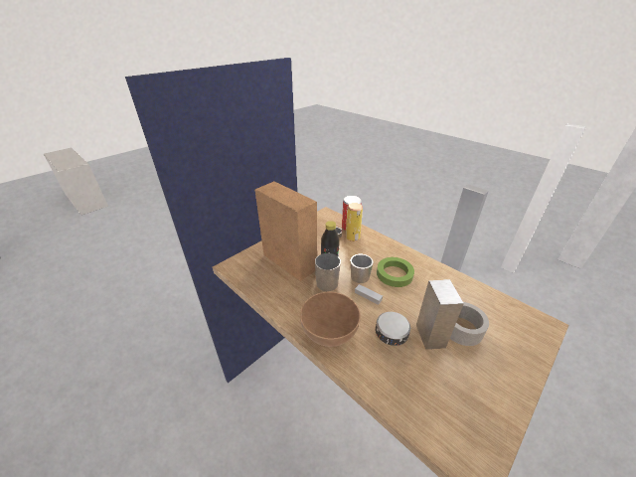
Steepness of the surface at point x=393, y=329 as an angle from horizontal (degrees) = 0
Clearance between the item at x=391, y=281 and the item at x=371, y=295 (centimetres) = 6.3
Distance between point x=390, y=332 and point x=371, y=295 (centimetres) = 14.3
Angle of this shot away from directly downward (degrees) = 54
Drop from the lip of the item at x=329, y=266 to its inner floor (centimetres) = 8.1
